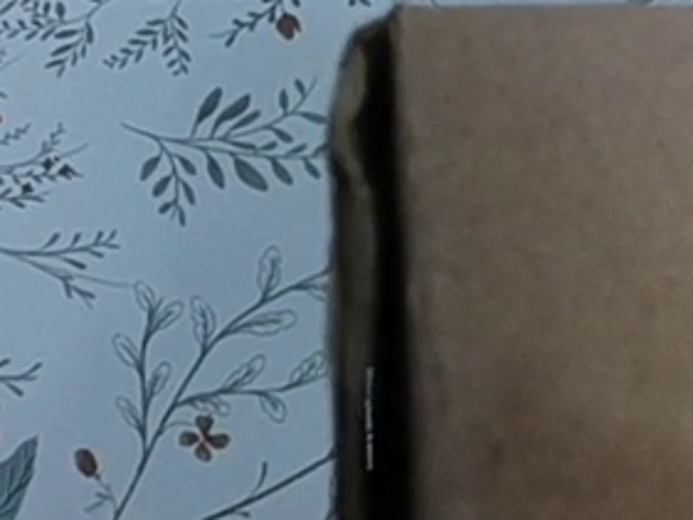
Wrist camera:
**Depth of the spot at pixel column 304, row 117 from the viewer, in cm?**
25.8 cm

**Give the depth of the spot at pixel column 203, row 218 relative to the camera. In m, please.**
0.245 m

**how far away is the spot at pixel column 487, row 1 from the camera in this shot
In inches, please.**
10.9 in

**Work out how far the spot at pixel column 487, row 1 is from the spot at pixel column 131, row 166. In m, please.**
0.132 m

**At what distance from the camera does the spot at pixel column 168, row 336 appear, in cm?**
23.1 cm

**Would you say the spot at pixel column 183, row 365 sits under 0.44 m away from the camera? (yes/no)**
yes

